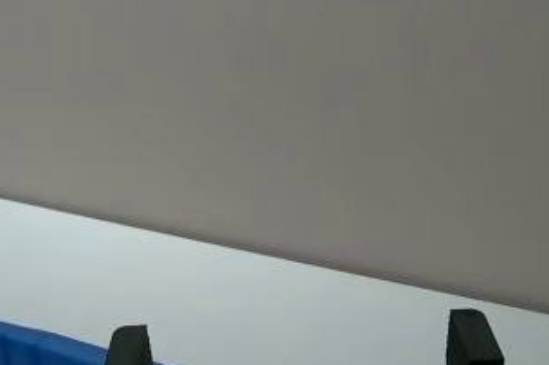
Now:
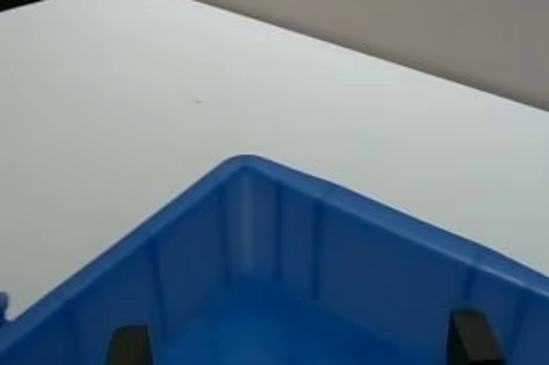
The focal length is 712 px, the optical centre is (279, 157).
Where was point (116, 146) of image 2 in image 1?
out of view
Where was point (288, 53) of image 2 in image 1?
[49, 232]
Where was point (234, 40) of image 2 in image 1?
[1, 226]
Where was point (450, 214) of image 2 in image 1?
[170, 350]
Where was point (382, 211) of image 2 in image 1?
[82, 349]
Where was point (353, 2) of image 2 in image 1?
[102, 185]
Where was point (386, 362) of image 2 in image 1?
out of view
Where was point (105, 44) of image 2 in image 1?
out of view
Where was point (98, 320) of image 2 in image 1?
out of view
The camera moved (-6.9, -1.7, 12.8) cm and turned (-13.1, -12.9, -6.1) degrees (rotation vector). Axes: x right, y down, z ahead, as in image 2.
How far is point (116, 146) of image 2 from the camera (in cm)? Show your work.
In image 1: out of view, so can't triangulate
Depth by eye ≈ 47.8 cm
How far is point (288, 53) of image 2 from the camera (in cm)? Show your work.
In image 1: (49, 232)
Lens distortion: small
With the camera's turn undone = (49, 232) rotated by (13.1, 12.9, 6.1) degrees = (218, 53)
Parallax in x = 218 - 288 = -70 px
Pixels from centre = 218 - 279 = -61 px
Depth = (focal length * move right - pixels from centre * move ahead) / parallax = (712 * (-6.9) - (-61) * 12.8) / (-70) = (-4912.8 - (-780.8)) / (-70) = -4132 / (-70) = 59.0 cm
